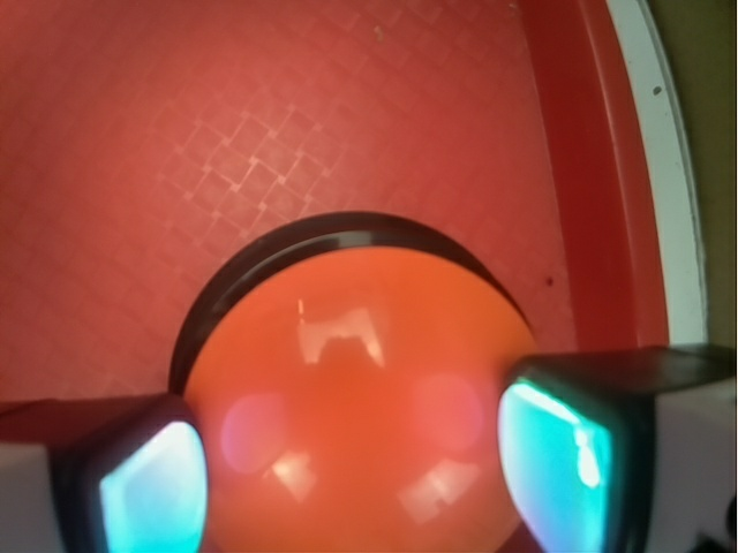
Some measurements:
How far back from the dome at x=346, y=358 is the spot at pixel x=601, y=255 along the optical axis?
30 mm.
Do you think the spot at pixel x=374, y=384 or the spot at pixel x=194, y=21 is closer to the camera?
The spot at pixel x=374, y=384 is in front.
What's the range from the camera to the spot at pixel x=105, y=271?
That's 88 mm.
What's the depth of the spot at pixel x=333, y=354 in this frame?
Roughly 65 mm from the viewpoint.
How far away does the spot at pixel x=528, y=258 sit from the point where this was shot?
It's 102 mm away.
